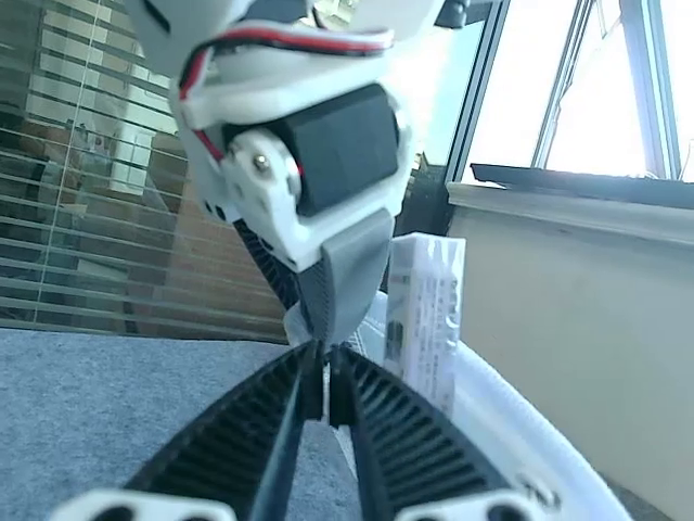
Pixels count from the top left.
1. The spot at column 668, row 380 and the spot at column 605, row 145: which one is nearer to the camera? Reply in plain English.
Of the spot at column 668, row 380 and the spot at column 605, row 145, the lower depth value goes to the spot at column 668, row 380.
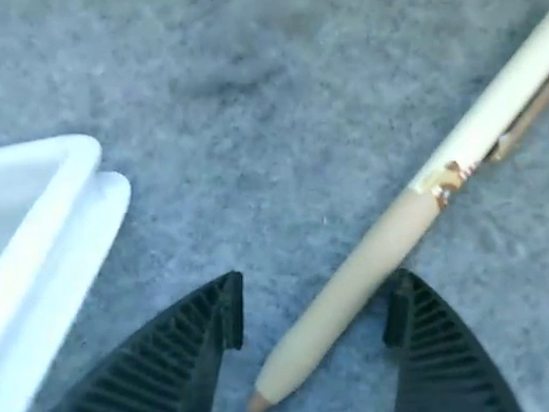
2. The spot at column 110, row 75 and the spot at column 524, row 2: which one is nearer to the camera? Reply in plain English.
Of the spot at column 110, row 75 and the spot at column 524, row 2, the lower depth value goes to the spot at column 524, row 2.
